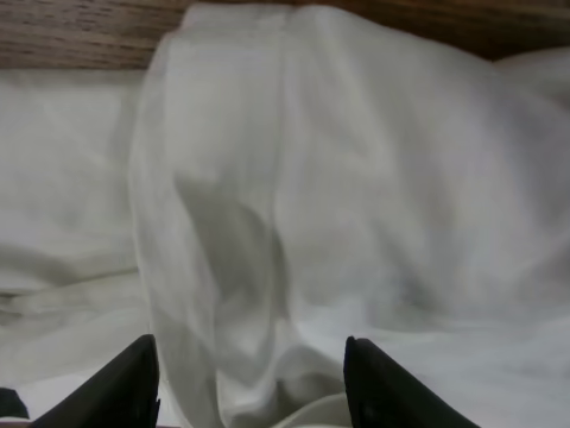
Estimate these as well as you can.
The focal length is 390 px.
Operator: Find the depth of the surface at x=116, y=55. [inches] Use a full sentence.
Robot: The surface at x=116, y=55 is at a depth of 4.1 in.
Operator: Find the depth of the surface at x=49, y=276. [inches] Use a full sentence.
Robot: The surface at x=49, y=276 is at a depth of 4.8 in.
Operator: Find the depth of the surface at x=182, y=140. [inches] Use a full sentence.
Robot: The surface at x=182, y=140 is at a depth of 3.8 in.
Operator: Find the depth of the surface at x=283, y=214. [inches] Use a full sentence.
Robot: The surface at x=283, y=214 is at a depth of 4.2 in.
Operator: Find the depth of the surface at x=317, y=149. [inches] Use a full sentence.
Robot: The surface at x=317, y=149 is at a depth of 3.9 in.
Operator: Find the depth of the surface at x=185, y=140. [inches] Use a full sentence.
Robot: The surface at x=185, y=140 is at a depth of 3.8 in.
